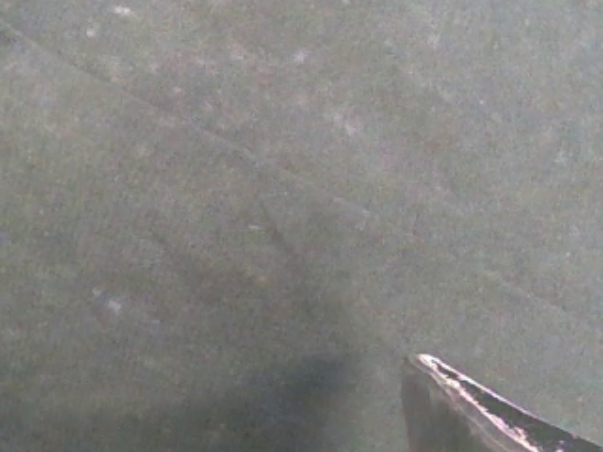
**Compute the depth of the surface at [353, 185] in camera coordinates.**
The surface at [353, 185] sits about 179 millimetres away.

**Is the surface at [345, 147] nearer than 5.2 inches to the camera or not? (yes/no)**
no

